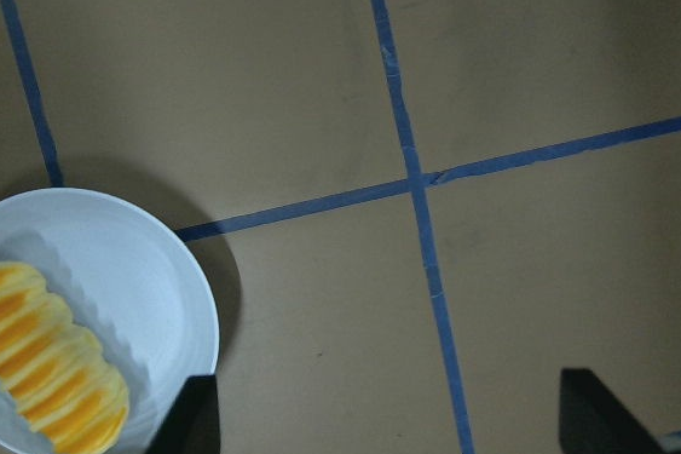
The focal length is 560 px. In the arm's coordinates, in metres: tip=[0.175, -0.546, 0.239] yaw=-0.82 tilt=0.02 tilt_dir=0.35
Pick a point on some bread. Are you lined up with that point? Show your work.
Bread: at (46, 360)
Going straight down, the gripper lands at: (359, 237)
Gap right in the image: about -0.207 m
Gap up in the image: about -0.071 m
Image right, in the arm's axes = (cos(yaw), sin(yaw)) = (cos(-0.82), sin(-0.82)) = (0.682, -0.731)
Image up, in the arm's axes = (-sin(yaw), cos(yaw)) = (0.731, 0.682)
Move = gap right * image right + gap up * image up = -0.207 * (0.682, -0.731) + (-0.071) * (0.731, 0.682) = (-0.193, 0.103) m
New position = tip + move = (0.175, -0.546) + (-0.193, 0.103) = (-0.018, -0.443) m
Length of the move = sqrt((-0.193)^2 + 0.103^2) = 0.219 m
Lined up (within 0.02 m)? 0.219 >= 0.02, so no
